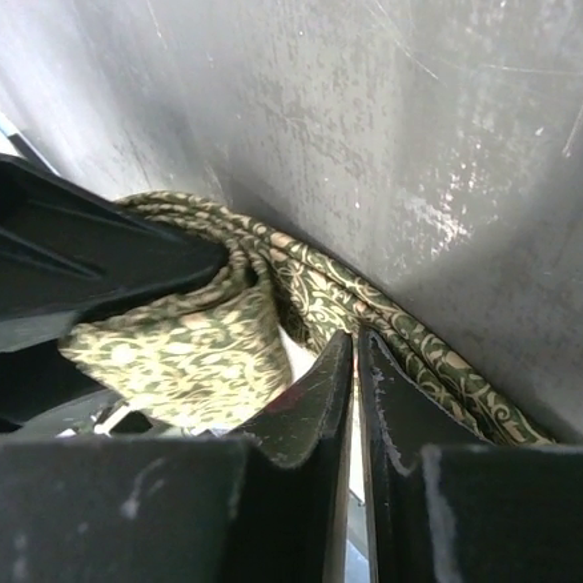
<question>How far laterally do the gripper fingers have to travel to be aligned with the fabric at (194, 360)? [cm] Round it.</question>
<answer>left: 5</answer>
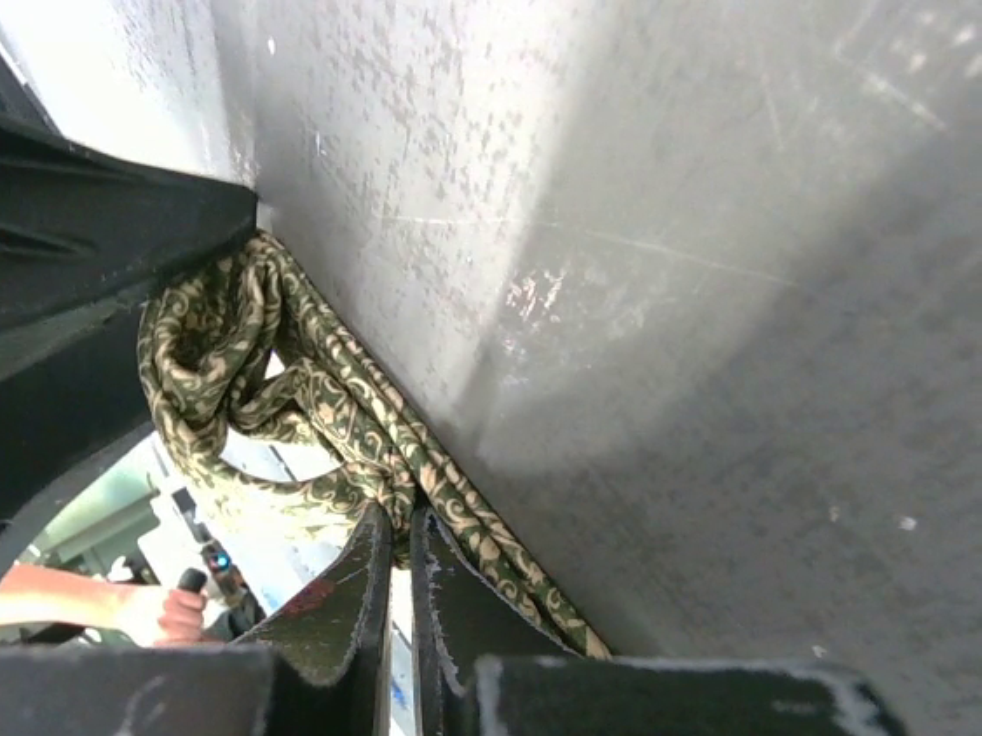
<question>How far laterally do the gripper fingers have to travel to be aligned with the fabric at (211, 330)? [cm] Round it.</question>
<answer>left: 4</answer>
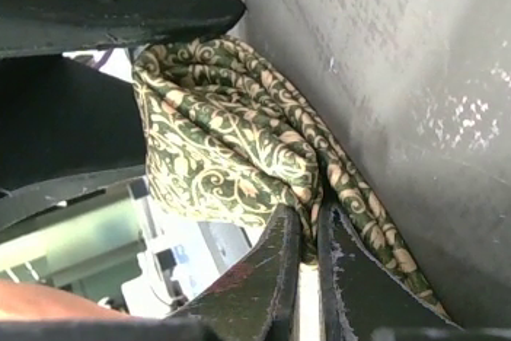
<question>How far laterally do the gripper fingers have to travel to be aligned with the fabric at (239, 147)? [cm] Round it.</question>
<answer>left: 2</answer>
